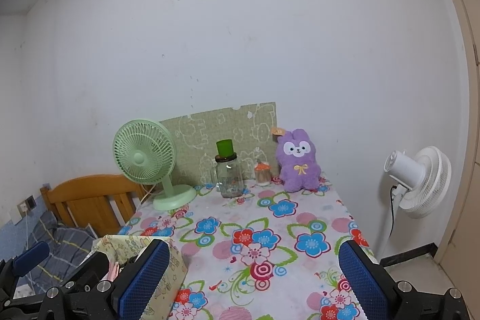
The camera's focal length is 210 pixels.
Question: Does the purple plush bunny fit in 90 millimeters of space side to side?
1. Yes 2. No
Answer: 2.

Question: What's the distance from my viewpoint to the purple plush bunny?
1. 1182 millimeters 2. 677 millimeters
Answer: 2.

